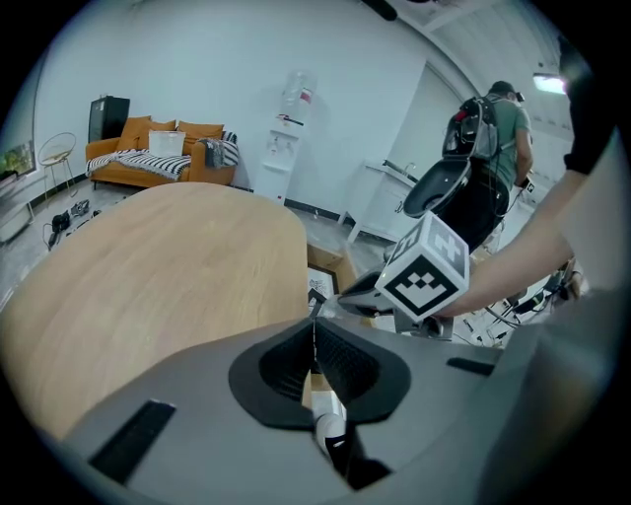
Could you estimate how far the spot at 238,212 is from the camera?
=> 341 millimeters from the camera.
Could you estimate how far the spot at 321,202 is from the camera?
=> 1707 millimeters from the camera.
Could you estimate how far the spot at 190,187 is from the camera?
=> 362 millimeters from the camera.
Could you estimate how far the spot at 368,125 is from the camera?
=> 1247 millimeters from the camera.
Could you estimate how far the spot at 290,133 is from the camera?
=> 1005 millimeters from the camera.
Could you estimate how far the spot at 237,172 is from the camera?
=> 1378 millimeters from the camera.
